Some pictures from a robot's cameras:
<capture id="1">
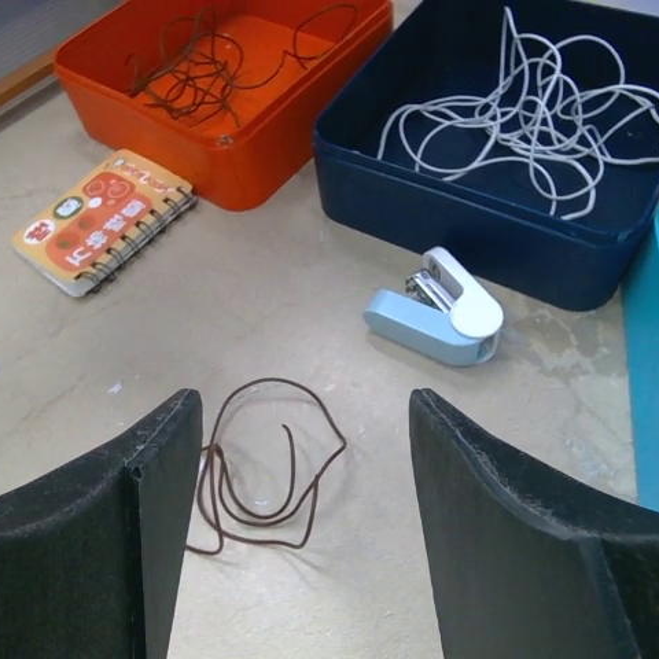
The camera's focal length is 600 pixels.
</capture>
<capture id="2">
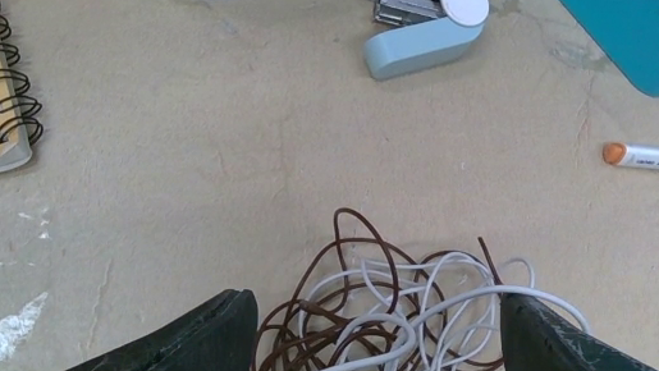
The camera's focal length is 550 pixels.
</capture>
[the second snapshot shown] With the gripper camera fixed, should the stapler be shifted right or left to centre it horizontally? left
